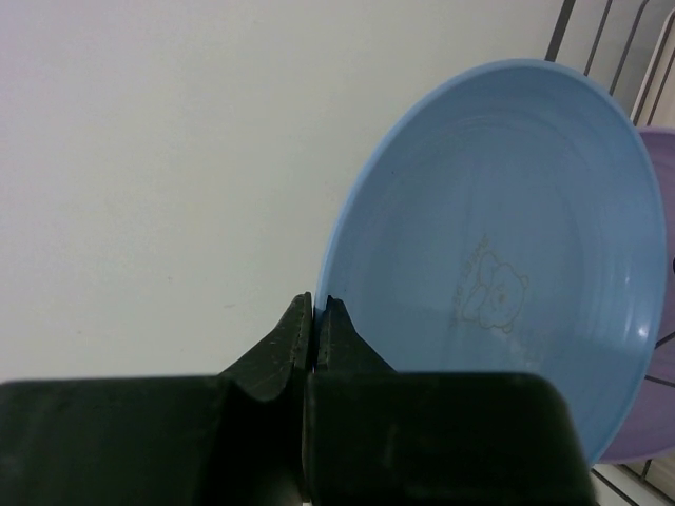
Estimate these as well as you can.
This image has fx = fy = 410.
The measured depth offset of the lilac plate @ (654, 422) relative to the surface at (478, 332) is 9.0 centimetres.
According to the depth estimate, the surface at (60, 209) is 37.1 centimetres from the camera.
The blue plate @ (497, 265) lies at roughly 18.5 centimetres from the camera.
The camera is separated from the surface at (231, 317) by 43.0 centimetres.
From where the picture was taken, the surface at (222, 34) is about 37.3 centimetres away.
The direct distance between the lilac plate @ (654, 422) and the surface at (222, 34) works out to 45.8 centimetres.
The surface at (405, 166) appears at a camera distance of 15.5 centimetres.
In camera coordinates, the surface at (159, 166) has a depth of 38.3 centimetres.
